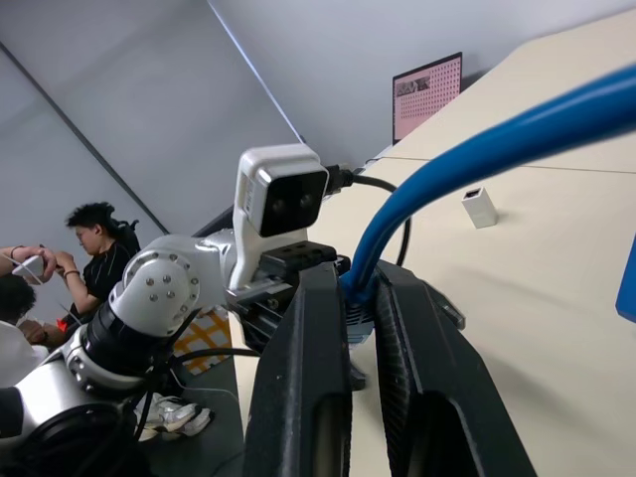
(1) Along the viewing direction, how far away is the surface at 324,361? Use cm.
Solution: The camera is 6.1 cm from the surface at 324,361.
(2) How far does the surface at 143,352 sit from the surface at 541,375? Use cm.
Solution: 25.6 cm
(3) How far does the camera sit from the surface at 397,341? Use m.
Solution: I'd estimate 0.066 m.
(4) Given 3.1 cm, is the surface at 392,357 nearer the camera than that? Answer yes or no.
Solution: No.
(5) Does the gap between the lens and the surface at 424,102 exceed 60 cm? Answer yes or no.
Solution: Yes.
